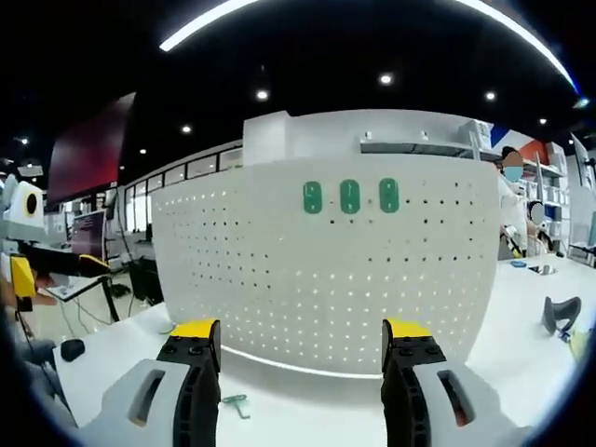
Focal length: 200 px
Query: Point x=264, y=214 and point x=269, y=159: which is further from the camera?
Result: point x=269, y=159
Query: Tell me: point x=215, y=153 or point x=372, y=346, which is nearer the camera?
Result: point x=372, y=346
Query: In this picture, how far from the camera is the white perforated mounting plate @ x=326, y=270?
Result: ~27.2cm
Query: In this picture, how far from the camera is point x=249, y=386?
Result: ~25.9cm
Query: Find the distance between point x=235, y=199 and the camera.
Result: ~30.6cm
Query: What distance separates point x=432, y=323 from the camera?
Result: ~22.8cm
